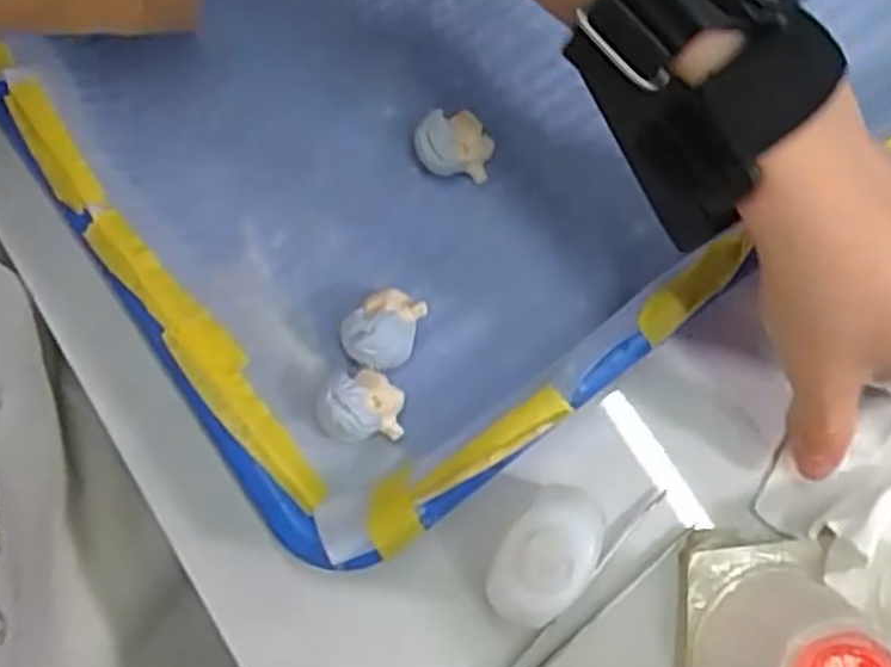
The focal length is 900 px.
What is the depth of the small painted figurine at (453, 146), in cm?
32.2
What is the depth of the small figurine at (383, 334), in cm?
30.6
